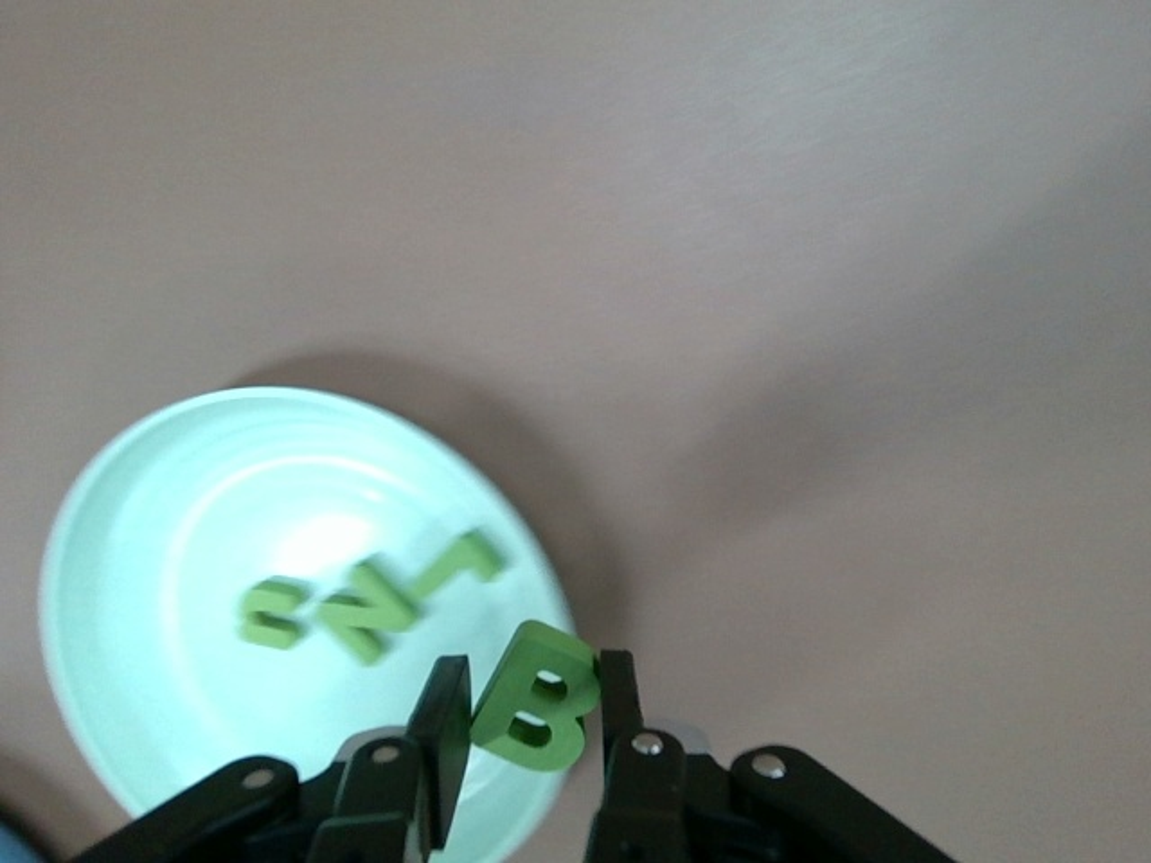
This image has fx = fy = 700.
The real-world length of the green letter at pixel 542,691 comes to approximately 3.3 cm.
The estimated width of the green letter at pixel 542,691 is 2.2 cm.
